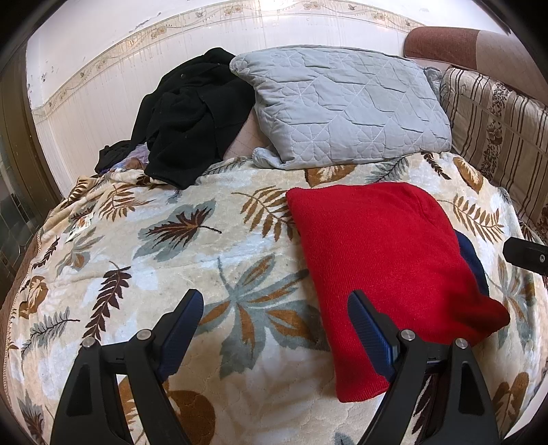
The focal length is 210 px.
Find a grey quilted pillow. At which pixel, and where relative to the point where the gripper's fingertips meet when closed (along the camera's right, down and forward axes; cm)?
[346,103], offset (15.9, -32.1, 23.8)

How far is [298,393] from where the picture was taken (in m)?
0.143

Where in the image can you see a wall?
(103,45)

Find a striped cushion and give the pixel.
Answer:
[497, 127]

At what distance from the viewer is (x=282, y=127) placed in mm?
368

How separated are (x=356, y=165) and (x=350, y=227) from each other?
10.81 inches

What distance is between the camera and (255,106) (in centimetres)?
42.9

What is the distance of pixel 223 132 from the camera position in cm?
46.2

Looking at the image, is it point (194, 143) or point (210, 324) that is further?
point (194, 143)

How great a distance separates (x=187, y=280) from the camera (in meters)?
0.242

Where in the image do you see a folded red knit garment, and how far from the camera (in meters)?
(384, 274), 0.154 meters

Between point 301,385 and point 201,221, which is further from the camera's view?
point 201,221

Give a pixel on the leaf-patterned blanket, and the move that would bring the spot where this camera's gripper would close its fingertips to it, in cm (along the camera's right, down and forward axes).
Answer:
(171, 240), offset (-15.6, -2.8, 16.8)

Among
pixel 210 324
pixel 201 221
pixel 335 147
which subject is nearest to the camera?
pixel 210 324

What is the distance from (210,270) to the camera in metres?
0.253

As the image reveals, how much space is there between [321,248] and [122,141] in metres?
0.933

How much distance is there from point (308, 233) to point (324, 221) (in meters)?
0.021

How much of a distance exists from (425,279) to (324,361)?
0.382ft

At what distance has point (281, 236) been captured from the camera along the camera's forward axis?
29.1 cm

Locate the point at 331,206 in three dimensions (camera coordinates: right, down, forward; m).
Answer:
(0.068, -0.033, 0.234)

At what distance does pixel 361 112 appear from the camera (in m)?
0.368

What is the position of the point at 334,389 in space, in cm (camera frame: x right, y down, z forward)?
(5.3, 13.3, 14.1)
